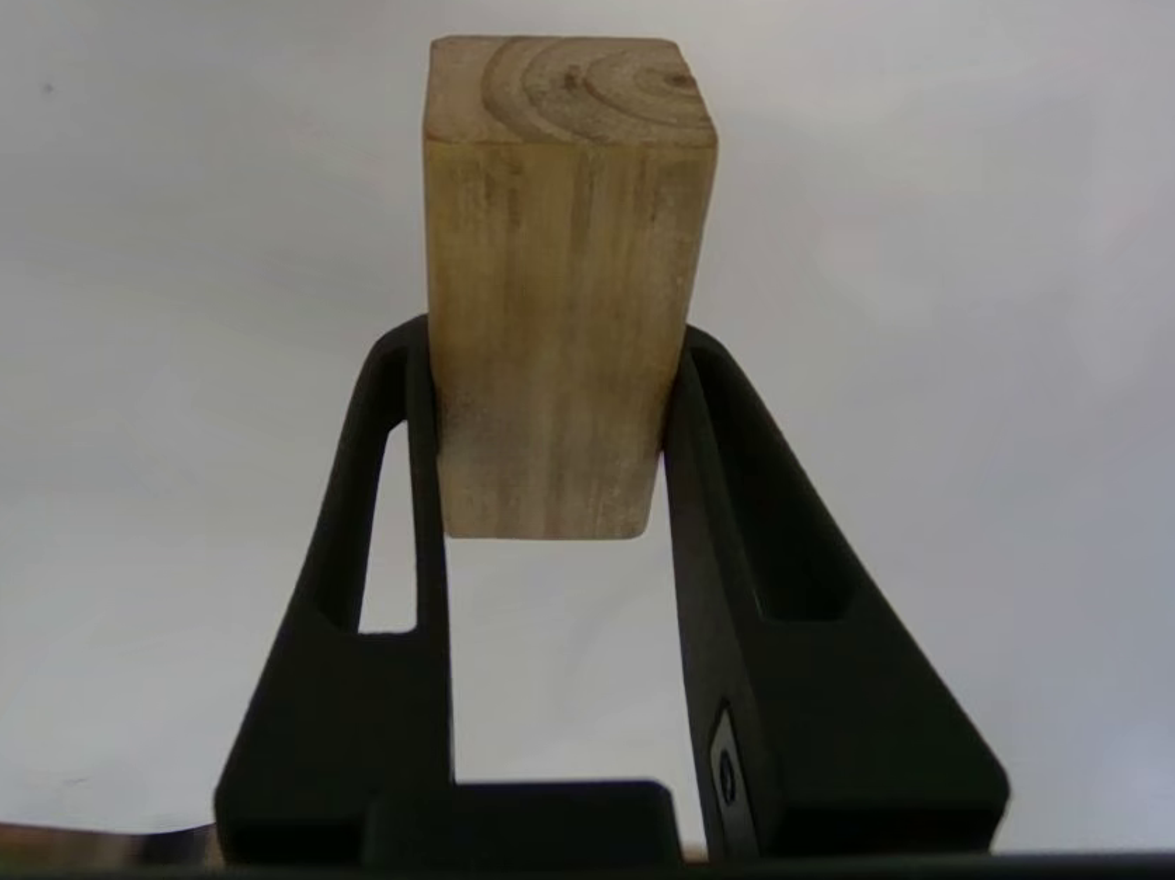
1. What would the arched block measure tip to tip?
6.3 centimetres
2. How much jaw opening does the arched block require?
2.9 centimetres
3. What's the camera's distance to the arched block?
9.7 centimetres
